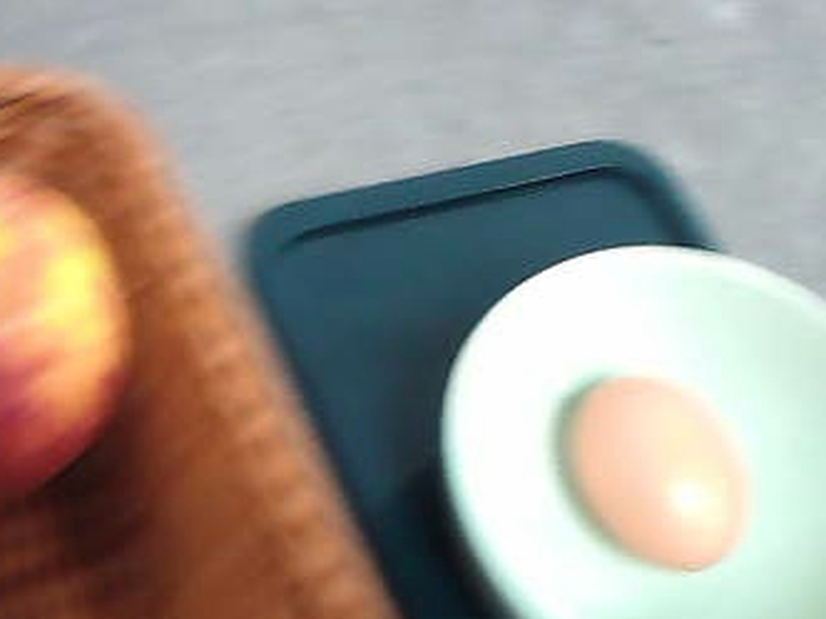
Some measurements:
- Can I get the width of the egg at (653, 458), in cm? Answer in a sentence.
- The physical width of the egg at (653, 458) comes out to 6.1 centimetres.
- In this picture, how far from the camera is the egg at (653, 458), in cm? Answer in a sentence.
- The egg at (653, 458) lies at roughly 32.3 centimetres from the camera.
